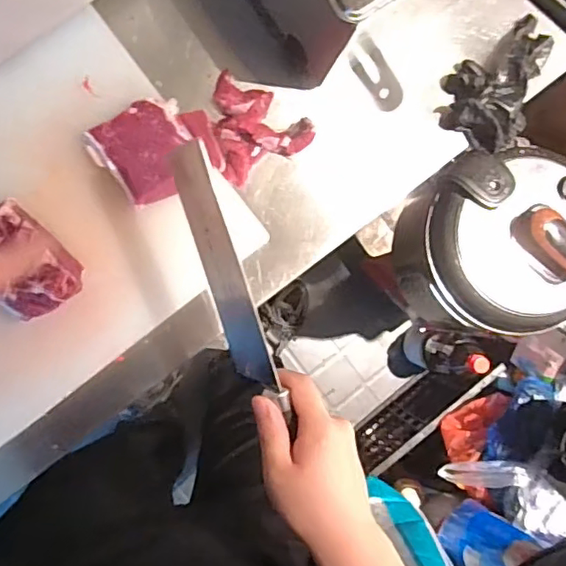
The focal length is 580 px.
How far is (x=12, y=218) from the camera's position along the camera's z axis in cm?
49.3

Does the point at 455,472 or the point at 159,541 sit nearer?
the point at 159,541

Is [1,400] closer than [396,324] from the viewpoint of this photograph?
Yes

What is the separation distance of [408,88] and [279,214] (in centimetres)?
20.8

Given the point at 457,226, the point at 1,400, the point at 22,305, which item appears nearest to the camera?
the point at 22,305

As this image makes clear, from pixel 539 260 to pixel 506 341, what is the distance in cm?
37.9

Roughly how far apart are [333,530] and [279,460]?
0.062m

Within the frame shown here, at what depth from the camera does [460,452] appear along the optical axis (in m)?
1.072

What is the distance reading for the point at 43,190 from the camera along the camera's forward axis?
0.559m

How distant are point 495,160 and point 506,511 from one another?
2.017 feet

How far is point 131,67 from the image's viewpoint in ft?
1.864

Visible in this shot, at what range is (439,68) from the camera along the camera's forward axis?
629 mm

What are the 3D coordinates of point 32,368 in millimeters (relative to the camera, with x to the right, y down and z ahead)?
(-244, 83, 564)

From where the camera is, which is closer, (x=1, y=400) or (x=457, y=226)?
(x=1, y=400)

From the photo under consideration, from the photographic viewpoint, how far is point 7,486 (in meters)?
0.579

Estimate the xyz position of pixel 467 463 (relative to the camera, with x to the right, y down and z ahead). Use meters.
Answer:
(0.334, 0.328, 1.048)

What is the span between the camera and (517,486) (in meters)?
0.980

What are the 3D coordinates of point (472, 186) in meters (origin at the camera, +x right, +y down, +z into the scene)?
(0.255, -0.130, 0.771)

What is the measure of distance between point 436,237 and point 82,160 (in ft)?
1.558

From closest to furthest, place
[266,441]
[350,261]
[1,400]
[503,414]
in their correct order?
[266,441]
[1,400]
[503,414]
[350,261]

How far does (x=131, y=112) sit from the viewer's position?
546 millimetres

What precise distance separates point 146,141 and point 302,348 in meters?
0.866

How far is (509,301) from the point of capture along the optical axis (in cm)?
78.5
